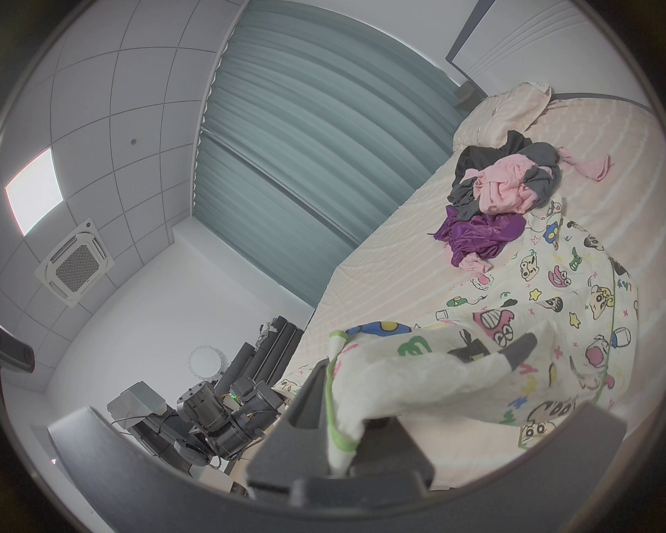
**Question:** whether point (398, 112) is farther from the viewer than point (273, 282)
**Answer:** No.

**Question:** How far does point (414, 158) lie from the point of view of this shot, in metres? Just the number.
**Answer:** 1.3

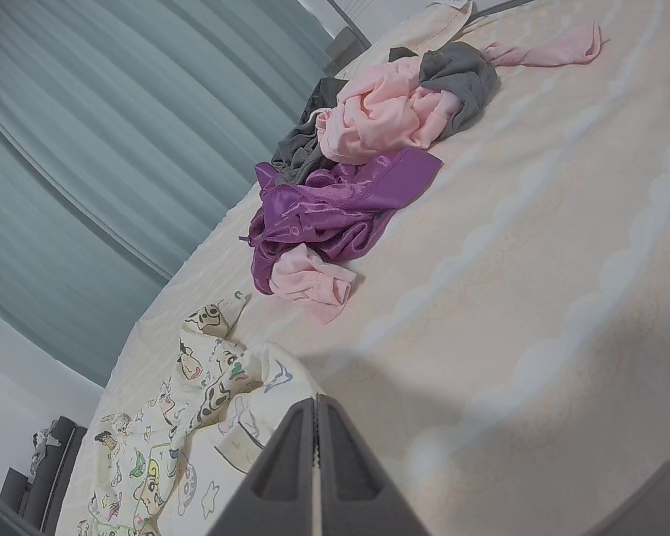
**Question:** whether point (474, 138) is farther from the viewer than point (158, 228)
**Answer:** No.

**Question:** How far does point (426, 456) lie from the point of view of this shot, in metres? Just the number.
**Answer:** 0.1

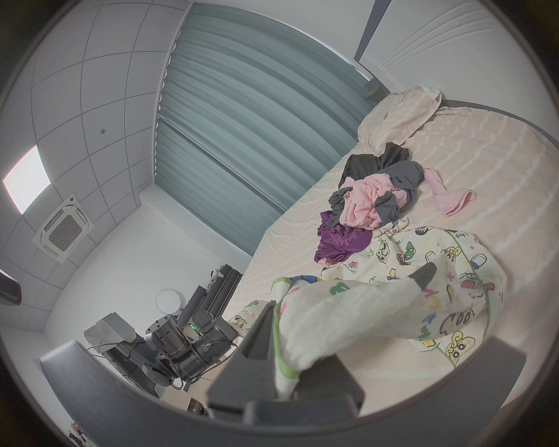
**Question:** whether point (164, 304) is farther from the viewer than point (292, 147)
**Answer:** Yes.

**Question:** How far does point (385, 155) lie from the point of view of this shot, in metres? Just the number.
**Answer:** 0.5

